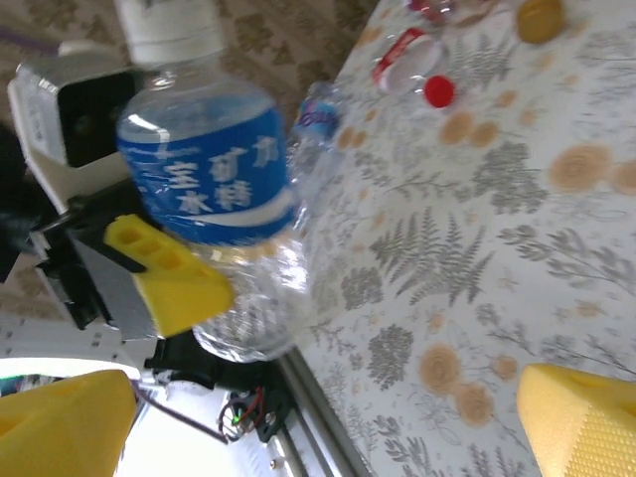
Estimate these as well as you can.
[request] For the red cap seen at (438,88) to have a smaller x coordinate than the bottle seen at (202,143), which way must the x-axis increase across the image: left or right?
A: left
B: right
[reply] A
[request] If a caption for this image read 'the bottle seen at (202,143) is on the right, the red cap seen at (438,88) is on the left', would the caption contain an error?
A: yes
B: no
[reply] A
